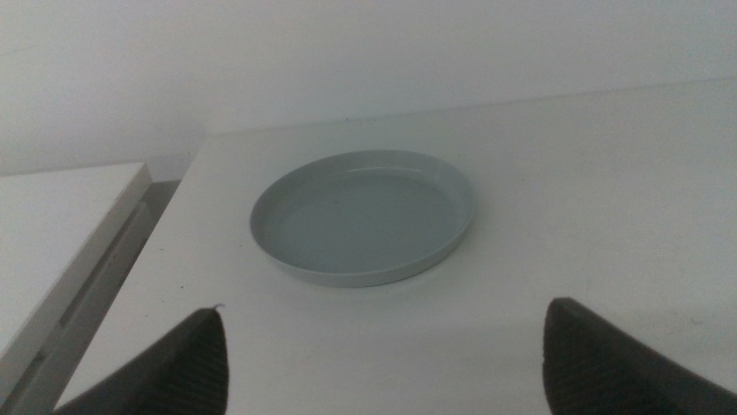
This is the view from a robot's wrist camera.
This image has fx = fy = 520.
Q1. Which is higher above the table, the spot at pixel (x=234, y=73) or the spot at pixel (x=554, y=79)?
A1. spot at pixel (x=234, y=73)

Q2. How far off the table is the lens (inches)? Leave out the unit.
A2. 9.7

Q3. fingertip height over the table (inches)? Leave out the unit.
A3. 6.1

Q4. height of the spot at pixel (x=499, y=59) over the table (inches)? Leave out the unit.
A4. 2.0

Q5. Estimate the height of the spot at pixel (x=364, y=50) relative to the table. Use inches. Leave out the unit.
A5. 3.1

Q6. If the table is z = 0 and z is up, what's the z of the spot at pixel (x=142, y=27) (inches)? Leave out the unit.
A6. 5.1

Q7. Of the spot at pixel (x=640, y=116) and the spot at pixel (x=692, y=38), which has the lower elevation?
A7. spot at pixel (x=640, y=116)

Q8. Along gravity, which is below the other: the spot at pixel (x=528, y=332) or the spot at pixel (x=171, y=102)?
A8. spot at pixel (x=528, y=332)

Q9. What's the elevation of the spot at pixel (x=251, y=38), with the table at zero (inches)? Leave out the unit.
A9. 4.1

